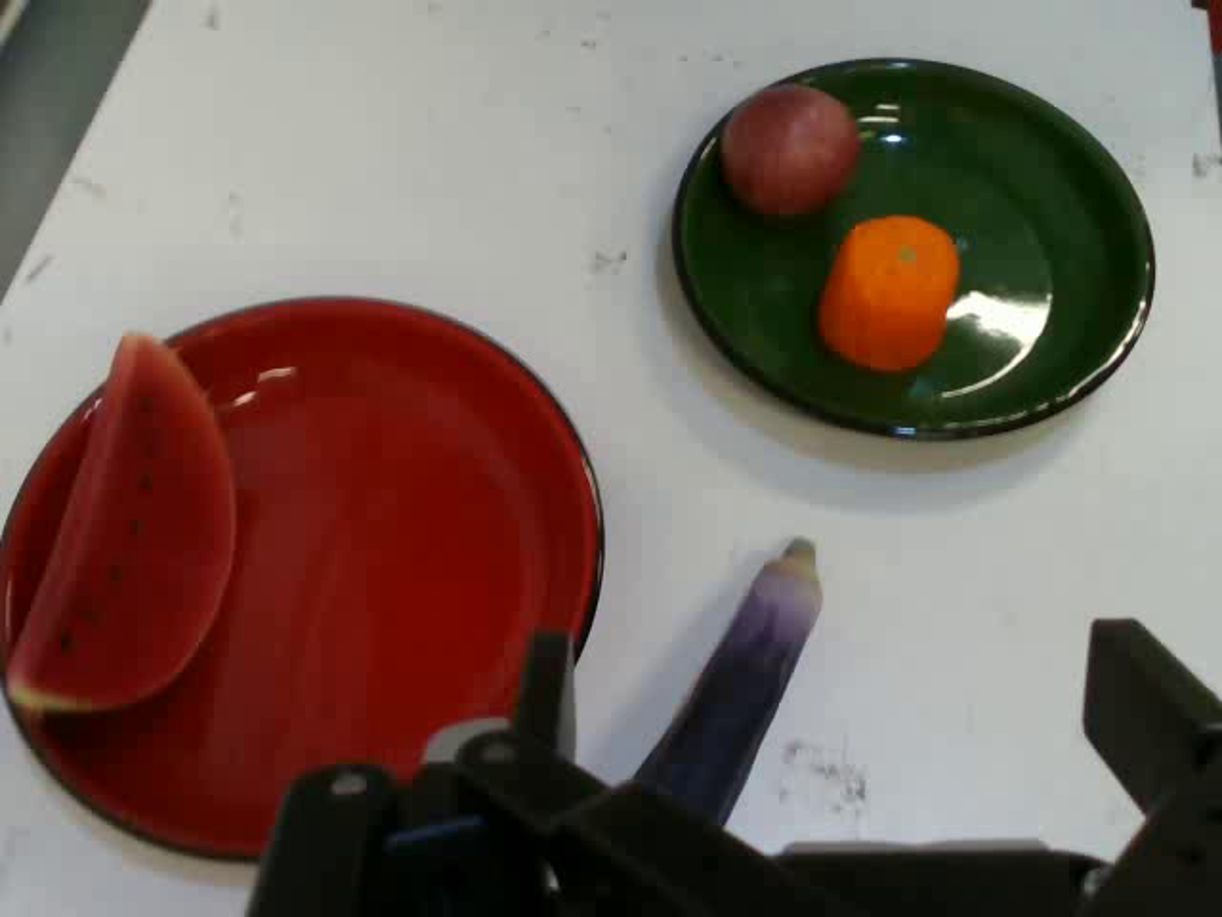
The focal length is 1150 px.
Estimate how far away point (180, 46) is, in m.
0.659
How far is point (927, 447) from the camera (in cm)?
53.1
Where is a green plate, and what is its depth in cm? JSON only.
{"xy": [1032, 213], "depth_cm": 59.2}
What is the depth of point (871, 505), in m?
0.517
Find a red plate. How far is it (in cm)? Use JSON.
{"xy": [403, 575], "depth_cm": 49.8}
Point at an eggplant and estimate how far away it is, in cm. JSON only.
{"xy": [736, 690], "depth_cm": 43.9}
